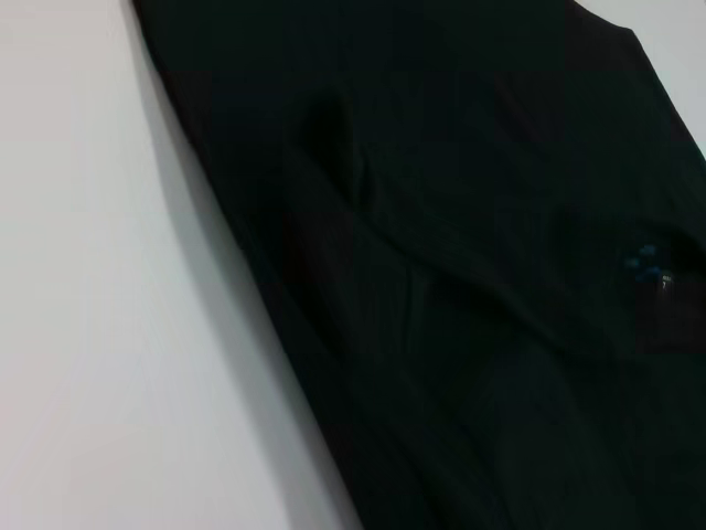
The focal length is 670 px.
Along the viewing direction, how far away is the surface at x=681, y=29? Answer: roughly 76.3 cm
Depth estimate for the surface at x=702, y=25, please. Answer: roughly 84.4 cm
By what amount is the surface at x=687, y=60 deeper than the surface at x=699, y=137? Answer: roughly 11.2 cm
Work out how far the surface at x=681, y=29 is from the surface at x=699, y=137. Answer: roughly 23.0 cm
